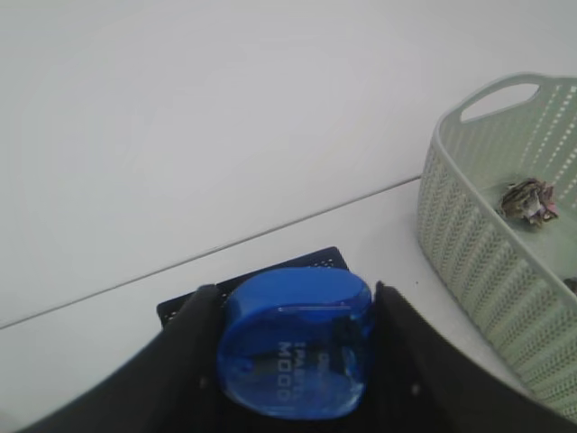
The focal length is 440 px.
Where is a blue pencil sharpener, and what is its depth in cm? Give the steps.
Position in the image: (296, 340)
Opposite edges: (221, 335), (367, 348)
Size in the image = sqrt((367 - 221)^2 + (348 - 335)^2) = 147 px
Real size ≈ 3.3 cm
Depth = focal length * real size / size in the image = 440 * 3.3 / 147 = 9.9 cm
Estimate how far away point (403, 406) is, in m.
0.088
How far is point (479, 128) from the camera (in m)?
0.291
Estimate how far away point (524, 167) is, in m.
0.344
